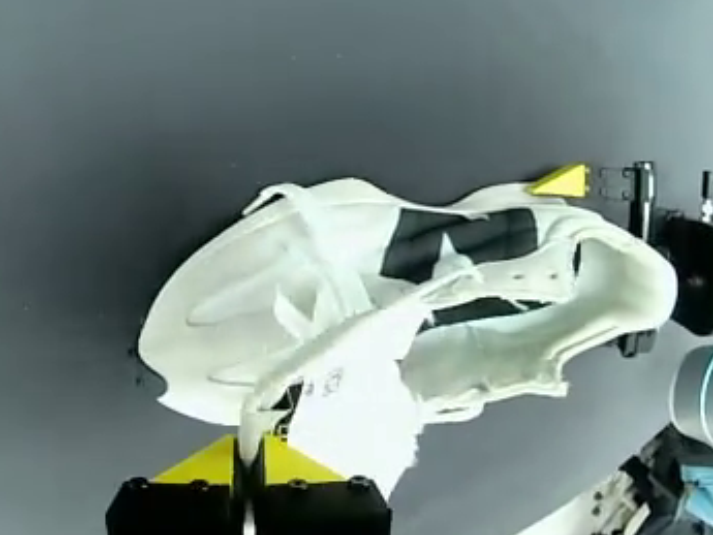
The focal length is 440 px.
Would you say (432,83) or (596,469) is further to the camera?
(596,469)

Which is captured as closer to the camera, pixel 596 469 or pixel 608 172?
pixel 608 172

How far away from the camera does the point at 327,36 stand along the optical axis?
212 mm

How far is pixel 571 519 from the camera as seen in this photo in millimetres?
2214

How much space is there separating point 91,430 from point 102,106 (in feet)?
0.62

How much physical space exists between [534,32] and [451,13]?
0.08 m

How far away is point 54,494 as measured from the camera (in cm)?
21.2

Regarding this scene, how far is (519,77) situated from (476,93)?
44 mm

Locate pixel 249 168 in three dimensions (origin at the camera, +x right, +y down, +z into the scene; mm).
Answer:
(-53, -51, 214)

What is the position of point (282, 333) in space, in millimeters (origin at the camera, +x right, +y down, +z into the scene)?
(-31, 28, 181)

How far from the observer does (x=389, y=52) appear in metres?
0.23

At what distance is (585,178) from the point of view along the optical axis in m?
0.25

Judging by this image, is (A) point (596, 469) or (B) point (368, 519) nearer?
(B) point (368, 519)

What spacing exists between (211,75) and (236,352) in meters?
0.14

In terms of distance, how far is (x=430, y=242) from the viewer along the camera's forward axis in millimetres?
202

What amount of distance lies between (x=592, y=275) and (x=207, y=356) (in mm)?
236

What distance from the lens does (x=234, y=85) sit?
200mm

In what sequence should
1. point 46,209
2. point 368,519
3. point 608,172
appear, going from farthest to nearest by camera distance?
point 608,172, point 46,209, point 368,519

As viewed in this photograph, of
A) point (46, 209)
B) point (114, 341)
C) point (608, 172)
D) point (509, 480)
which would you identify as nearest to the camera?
point (46, 209)

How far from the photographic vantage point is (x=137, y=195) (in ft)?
0.64

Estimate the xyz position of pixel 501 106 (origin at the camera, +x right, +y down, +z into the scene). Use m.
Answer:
(0.100, -0.104, 0.266)

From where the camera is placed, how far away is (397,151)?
0.24m

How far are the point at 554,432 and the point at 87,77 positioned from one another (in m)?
0.47
